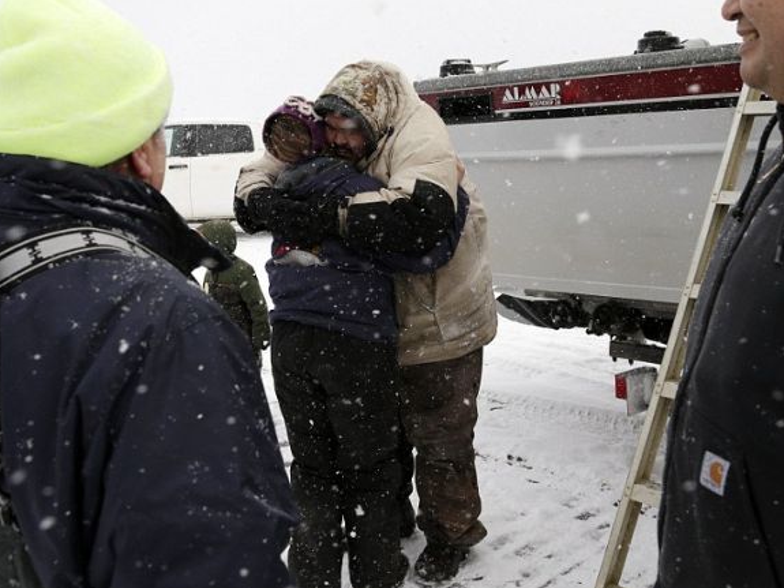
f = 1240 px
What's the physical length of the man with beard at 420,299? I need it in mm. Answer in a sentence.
At its longest, the man with beard at 420,299 measures roughly 1800 millimeters.

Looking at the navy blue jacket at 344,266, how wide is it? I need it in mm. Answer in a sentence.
The span of the navy blue jacket at 344,266 from edge to edge is 619 millimeters.

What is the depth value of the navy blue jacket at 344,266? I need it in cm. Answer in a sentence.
The distance from the camera to the navy blue jacket at 344,266 is 419.8 centimeters.

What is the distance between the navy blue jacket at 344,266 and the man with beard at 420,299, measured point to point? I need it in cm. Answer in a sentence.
The direct distance between the navy blue jacket at 344,266 and the man with beard at 420,299 works out to 36.8 centimeters.

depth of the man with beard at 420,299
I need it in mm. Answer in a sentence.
The man with beard at 420,299 has a depth from the camera of 4427 millimeters.

